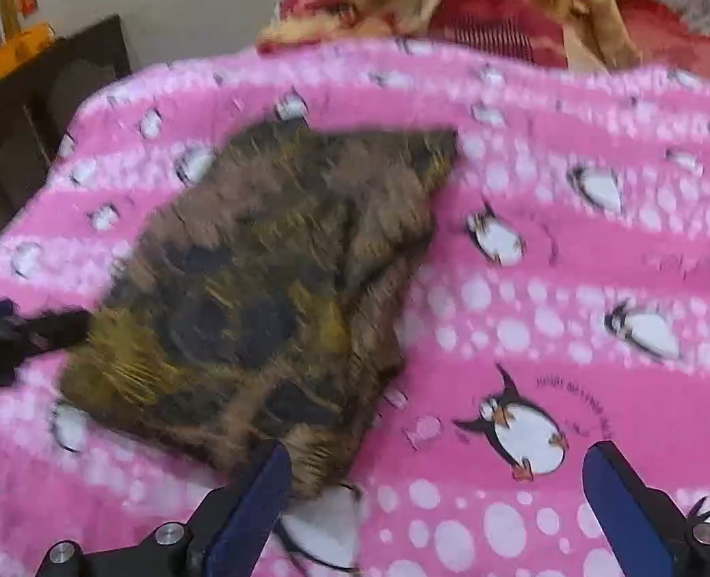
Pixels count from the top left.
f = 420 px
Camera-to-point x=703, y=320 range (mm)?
That's 205 mm.
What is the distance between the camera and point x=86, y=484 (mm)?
191 mm or so.
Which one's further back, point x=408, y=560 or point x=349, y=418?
Point x=349, y=418 is more distant.
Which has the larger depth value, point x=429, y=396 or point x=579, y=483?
Point x=429, y=396 is further away.
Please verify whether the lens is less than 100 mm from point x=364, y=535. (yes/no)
no
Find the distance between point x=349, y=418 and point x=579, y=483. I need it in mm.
Around 108 mm.
